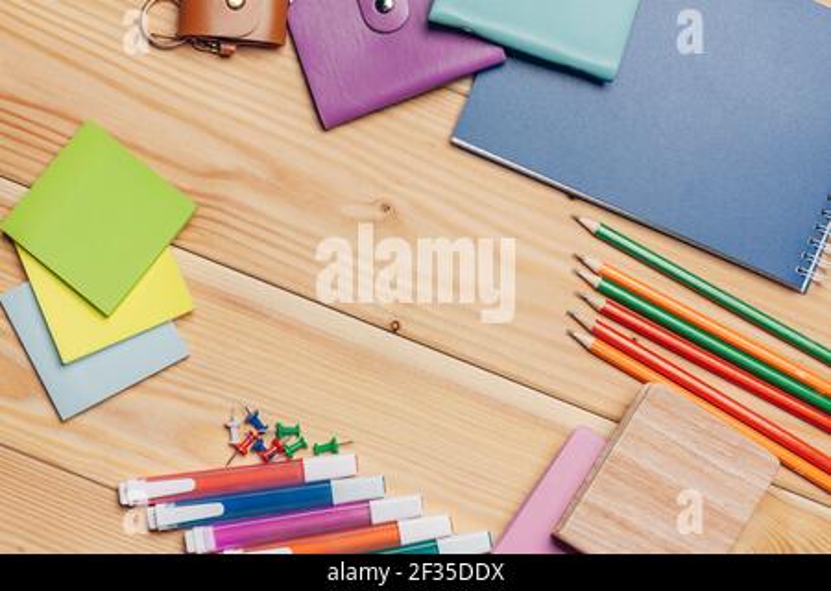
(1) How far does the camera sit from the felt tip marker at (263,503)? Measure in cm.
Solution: 83.0 cm.
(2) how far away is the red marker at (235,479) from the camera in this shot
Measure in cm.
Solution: 83.1 cm.
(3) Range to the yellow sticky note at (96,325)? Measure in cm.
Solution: 83.3 cm.
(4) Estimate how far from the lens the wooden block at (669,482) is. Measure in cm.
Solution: 83.8 cm.
